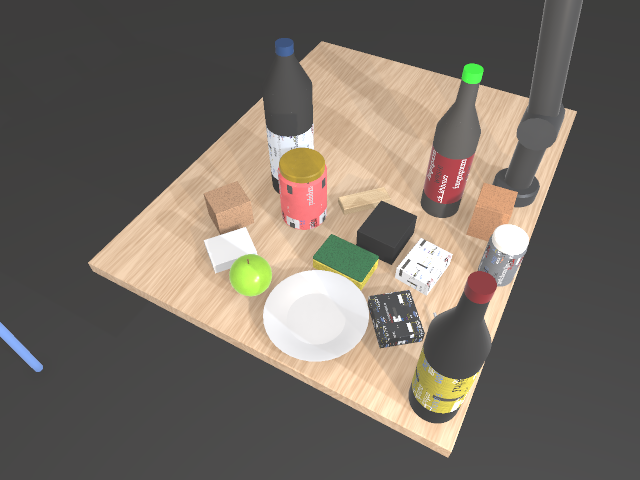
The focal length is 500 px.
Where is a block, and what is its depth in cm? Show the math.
Location: (363, 200)
Edge pixels: (340, 206), (388, 195)
Size in pixels = √((388 − 340)² + (206 − 195)²) = 49 px
Actual size ≈ 9.9 cm
Depth = focal length × actual size ÷ size in pixels = 500 × 9.9 ÷ 49 = 101.0 cm
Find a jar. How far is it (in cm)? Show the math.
Location: (303, 188)
Edge pixels: (302, 148), (302, 229)
Size in pixels = 229 − 148 = 81 px
Actual size ≈ 15.2 cm
Depth = focal length × actual size ÷ size in pixels = 500 × 15.2 ÷ 81 = 93.8 cm
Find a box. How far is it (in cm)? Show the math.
Location: (229, 207)
Edge pixels: (222, 187), (237, 229)
Size in pixels = √((237 − 222)² + (229 − 187)²) = 45 px
Actual size ≈ 8.5 cm
Depth = focal length × actual size ÷ size in pixels = 500 × 8.5 ÷ 45 = 94.4 cm
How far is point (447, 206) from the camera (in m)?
0.958
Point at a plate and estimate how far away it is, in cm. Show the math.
Location: (316, 315)
Edge pixels: (263, 316), (368, 316)
Size in pixels = 368 − 263 = 105 px
Actual size ≈ 17.2 cm
Depth = focal length × actual size ÷ size in pixels = 500 × 17.2 ÷ 105 = 81.9 cm
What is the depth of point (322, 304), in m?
0.853
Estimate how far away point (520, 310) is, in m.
1.888
